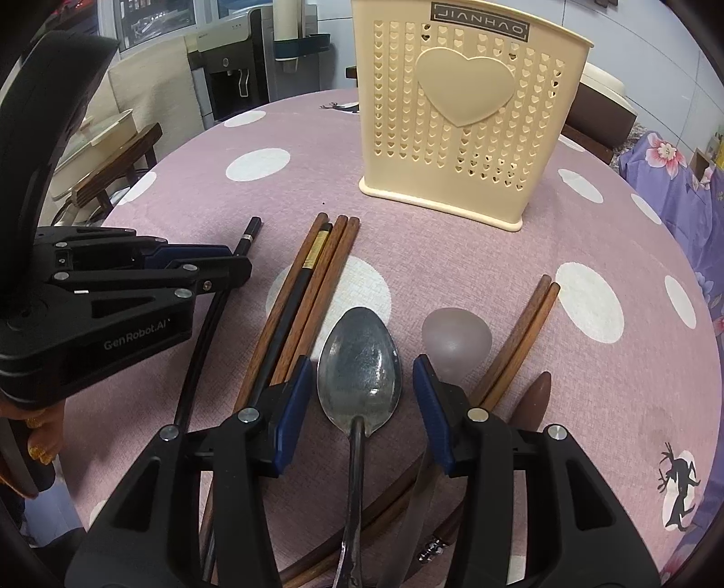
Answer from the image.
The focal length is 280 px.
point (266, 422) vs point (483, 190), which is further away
point (483, 190)

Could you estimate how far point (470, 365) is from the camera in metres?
about 0.13 m

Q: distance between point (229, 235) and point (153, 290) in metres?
about 0.11 m

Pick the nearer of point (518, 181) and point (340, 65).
point (518, 181)

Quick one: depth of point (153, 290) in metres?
about 0.08 m

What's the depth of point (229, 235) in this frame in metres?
about 0.18 m

